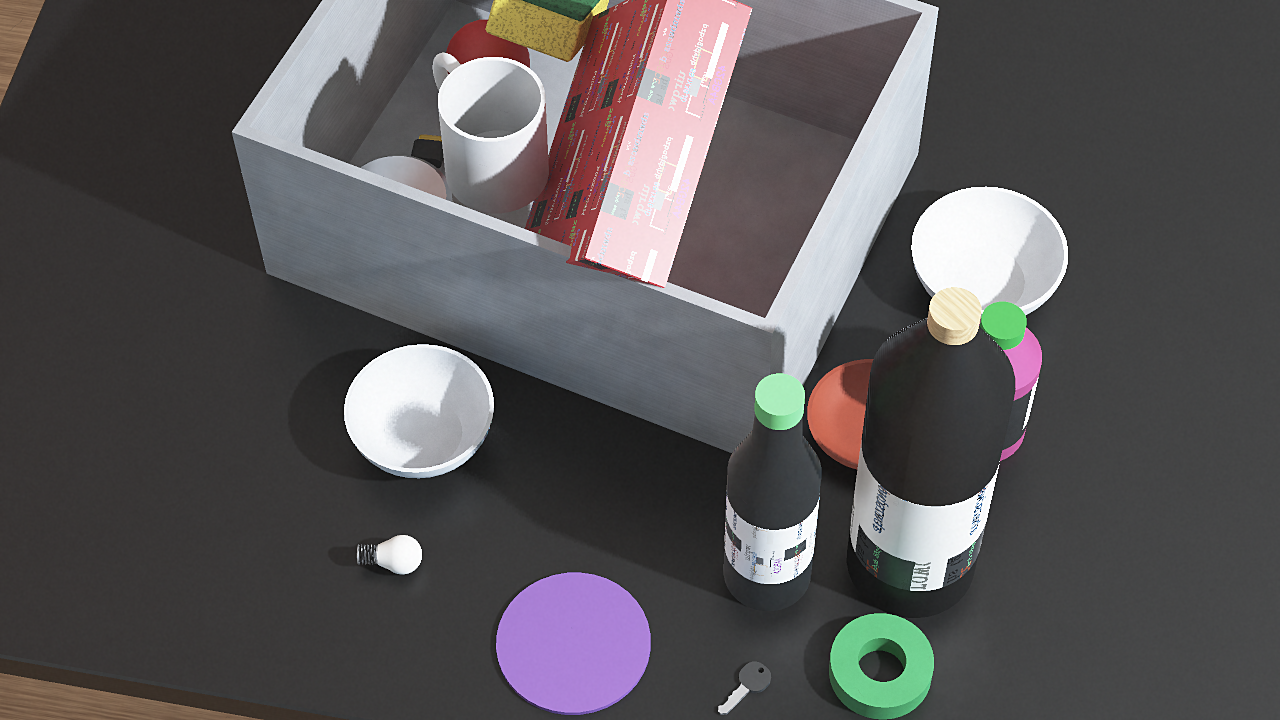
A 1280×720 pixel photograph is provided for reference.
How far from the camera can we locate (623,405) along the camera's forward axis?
172.6 centimetres

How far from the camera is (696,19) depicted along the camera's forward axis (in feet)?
5.24

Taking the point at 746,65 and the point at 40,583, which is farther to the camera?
the point at 746,65

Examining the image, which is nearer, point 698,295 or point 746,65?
point 698,295

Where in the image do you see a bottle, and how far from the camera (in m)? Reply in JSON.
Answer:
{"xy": [772, 502], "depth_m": 1.525}

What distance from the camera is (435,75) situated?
1.71 meters

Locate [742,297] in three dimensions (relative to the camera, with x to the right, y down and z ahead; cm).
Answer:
(7.5, -4.6, 178.1)

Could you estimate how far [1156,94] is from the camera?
188.2cm

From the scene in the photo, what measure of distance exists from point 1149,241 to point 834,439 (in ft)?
0.97

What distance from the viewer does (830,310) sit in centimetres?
173.6

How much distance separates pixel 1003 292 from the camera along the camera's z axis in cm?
177.9

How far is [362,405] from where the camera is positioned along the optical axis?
1.71 m

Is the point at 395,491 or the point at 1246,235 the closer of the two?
the point at 395,491

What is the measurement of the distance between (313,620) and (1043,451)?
522mm

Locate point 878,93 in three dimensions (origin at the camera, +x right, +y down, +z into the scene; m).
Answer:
(0.177, -0.197, 1.800)

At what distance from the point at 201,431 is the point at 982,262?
0.58 meters

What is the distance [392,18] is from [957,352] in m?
0.61

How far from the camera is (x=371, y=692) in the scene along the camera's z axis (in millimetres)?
1617
